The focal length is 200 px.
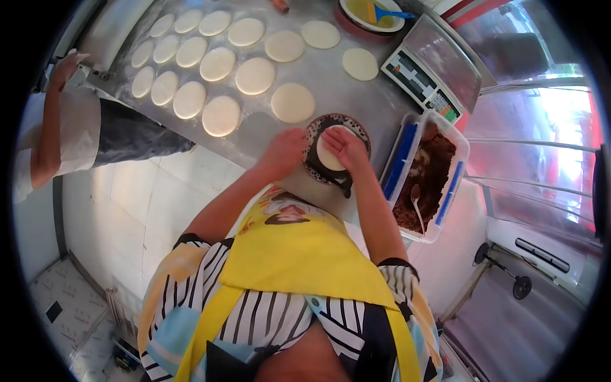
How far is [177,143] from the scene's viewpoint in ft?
3.221

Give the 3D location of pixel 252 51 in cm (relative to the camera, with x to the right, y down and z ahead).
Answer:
(-18.1, -43.2, 46.2)

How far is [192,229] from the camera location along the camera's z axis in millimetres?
326

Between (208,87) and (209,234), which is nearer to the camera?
(209,234)

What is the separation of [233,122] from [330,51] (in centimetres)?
36.7

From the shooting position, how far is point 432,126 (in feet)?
1.582

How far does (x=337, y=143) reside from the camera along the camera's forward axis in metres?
0.507

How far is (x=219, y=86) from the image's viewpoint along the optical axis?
472 mm

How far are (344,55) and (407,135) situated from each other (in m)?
0.314

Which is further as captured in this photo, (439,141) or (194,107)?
(439,141)

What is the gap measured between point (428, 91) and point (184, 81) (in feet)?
2.574

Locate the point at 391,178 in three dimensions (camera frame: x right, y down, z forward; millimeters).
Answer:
(221, -40, 508)

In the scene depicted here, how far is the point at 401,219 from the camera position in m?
0.549

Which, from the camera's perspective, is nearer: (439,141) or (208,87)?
(208,87)

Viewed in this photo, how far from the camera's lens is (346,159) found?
486 mm

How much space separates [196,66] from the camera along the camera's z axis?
1.460 feet

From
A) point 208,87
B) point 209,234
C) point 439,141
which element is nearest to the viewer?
point 209,234

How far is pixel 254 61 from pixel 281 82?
0.367 ft

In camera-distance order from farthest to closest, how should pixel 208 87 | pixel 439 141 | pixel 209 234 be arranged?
1. pixel 439 141
2. pixel 208 87
3. pixel 209 234

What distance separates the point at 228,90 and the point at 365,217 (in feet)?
1.662

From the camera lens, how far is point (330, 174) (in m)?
0.533

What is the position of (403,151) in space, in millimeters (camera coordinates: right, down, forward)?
(255, -114, 492)

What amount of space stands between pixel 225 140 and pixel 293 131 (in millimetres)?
221
